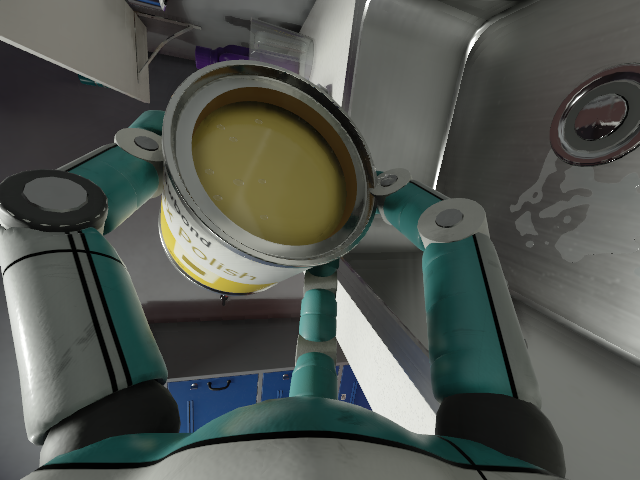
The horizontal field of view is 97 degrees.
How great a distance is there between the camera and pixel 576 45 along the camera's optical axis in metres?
0.29

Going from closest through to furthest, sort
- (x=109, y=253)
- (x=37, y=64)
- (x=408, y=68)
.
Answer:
1. (x=109, y=253)
2. (x=408, y=68)
3. (x=37, y=64)

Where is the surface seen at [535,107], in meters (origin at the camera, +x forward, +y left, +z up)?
(0.331, -0.253, 0.155)

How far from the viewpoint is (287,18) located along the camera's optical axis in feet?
2.54

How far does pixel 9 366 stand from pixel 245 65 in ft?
7.54

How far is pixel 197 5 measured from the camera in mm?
766

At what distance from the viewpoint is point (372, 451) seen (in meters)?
0.03

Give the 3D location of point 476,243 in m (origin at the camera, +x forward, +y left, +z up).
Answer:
(0.069, -0.038, -0.001)

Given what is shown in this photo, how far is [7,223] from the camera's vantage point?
5.6cm

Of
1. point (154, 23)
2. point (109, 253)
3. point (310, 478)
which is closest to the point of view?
point (310, 478)

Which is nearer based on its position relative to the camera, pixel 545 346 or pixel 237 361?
pixel 545 346

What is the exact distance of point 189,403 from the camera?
1359mm

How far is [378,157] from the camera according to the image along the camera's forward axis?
0.46 metres

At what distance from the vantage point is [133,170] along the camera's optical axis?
0.08 m

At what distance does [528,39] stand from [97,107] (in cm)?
160.5

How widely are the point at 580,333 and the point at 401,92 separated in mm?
381

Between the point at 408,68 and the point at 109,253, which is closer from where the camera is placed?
the point at 109,253

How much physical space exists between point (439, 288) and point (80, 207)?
8.3 cm

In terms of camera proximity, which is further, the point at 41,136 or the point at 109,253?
the point at 41,136

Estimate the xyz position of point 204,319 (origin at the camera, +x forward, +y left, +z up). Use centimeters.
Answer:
(172.9, 70.7, -48.7)

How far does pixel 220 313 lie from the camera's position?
1745 millimetres

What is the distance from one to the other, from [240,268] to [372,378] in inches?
11.87

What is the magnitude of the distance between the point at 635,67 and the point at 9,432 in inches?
109.87
